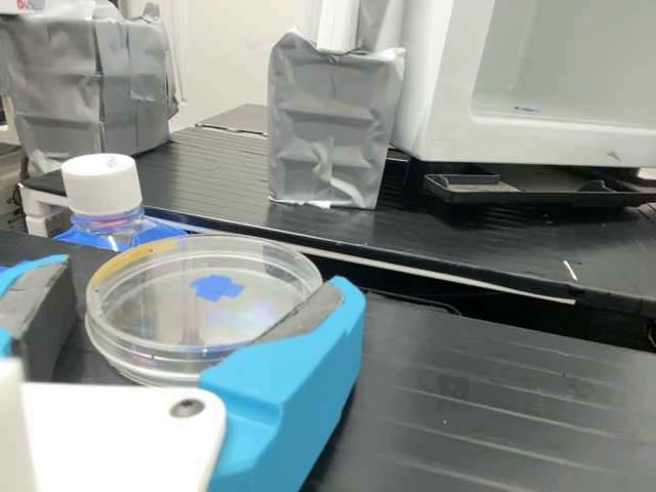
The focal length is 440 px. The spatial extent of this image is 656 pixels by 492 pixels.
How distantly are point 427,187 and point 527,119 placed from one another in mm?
116

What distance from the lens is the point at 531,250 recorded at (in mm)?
310

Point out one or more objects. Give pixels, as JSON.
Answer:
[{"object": "blue cross", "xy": [217, 288]}, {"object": "petri dish", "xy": [154, 313]}]

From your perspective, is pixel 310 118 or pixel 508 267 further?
pixel 310 118

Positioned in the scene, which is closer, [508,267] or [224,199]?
[508,267]

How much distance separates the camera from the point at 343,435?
140 millimetres

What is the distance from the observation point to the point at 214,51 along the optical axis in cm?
104.9

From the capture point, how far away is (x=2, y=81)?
384mm

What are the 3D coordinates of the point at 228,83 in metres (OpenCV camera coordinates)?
(-0.247, -0.386, 1.067)

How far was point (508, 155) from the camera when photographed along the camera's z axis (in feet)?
1.223

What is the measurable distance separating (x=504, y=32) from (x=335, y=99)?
446 millimetres

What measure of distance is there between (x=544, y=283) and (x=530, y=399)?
0.414 ft

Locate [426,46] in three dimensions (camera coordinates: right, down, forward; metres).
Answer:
(0.069, -0.145, 0.328)

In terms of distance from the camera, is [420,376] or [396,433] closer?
[396,433]

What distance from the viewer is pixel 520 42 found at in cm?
64.1

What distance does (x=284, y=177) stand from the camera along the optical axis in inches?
13.70

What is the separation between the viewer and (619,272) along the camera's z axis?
0.291 m

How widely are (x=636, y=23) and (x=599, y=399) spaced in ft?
1.646
